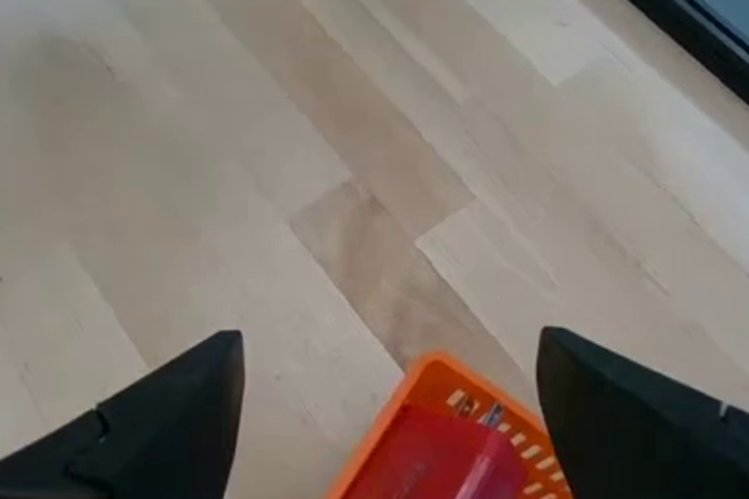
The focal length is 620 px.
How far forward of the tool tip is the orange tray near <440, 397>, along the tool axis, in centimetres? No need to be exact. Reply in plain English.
The along-axis distance from the fingertips to the orange tray near <440, 397> works out to 11 cm.

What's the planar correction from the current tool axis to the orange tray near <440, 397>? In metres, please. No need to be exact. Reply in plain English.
To center the orange tray near <440, 397> on the tool axis, the gripper moves 0.03 m to the right and 0.08 m down.

